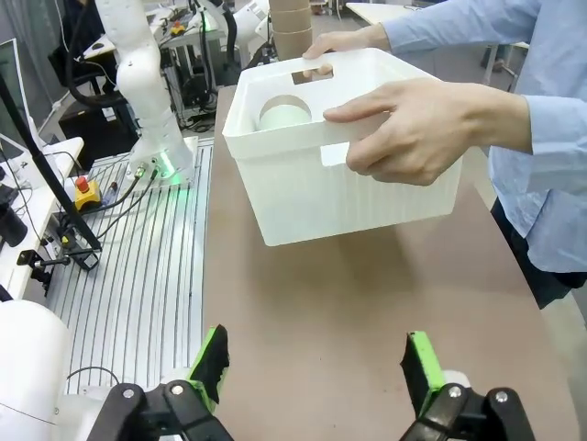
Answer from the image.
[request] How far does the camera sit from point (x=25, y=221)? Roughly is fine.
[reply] Estimated at 74 cm.
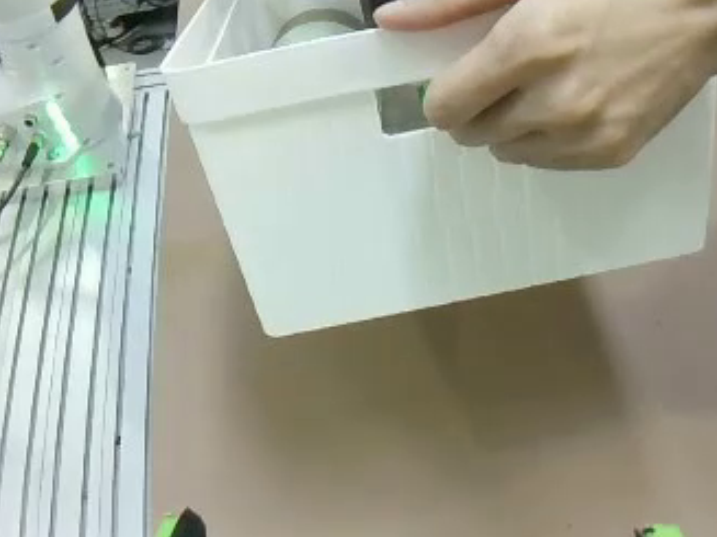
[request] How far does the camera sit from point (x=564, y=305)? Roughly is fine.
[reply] Estimated at 60 cm.
